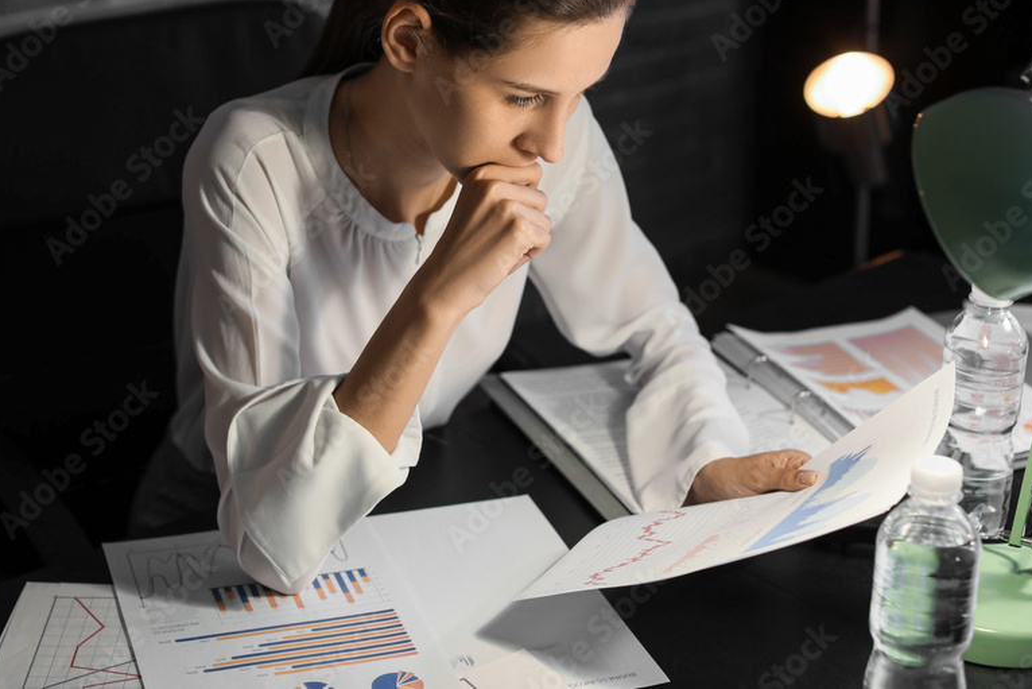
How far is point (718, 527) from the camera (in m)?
1.004
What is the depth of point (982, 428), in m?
1.160
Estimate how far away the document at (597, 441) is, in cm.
131.8
